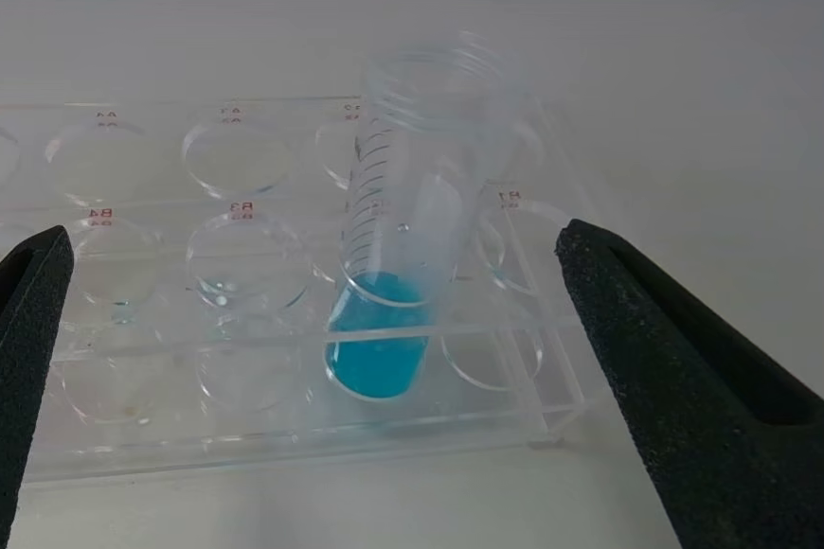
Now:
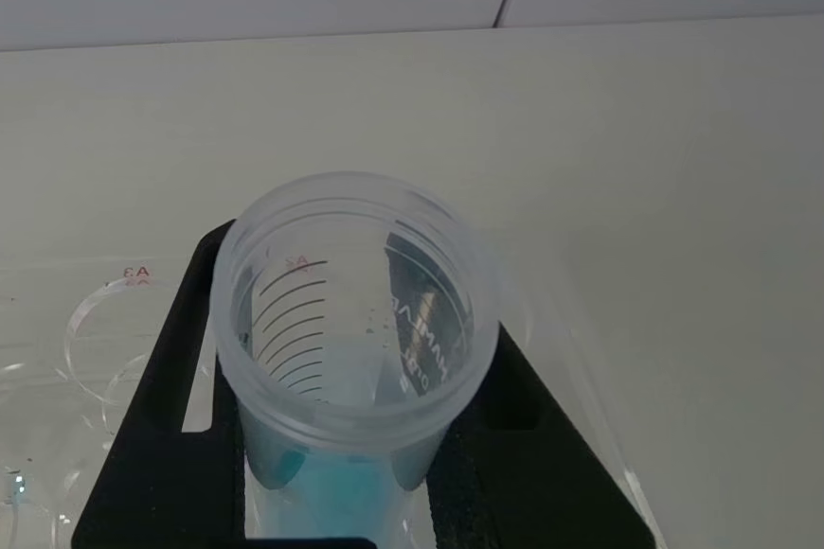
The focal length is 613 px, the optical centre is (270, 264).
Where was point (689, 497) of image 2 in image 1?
hidden
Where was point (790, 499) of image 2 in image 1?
hidden
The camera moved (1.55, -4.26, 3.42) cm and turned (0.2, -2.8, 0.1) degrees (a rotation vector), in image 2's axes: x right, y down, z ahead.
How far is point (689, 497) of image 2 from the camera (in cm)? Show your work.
In image 1: hidden, so can't triangulate
Depth ≈ 19.0 cm
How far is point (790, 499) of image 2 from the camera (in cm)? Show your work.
In image 1: hidden, so can't triangulate
Depth ≈ 19.1 cm
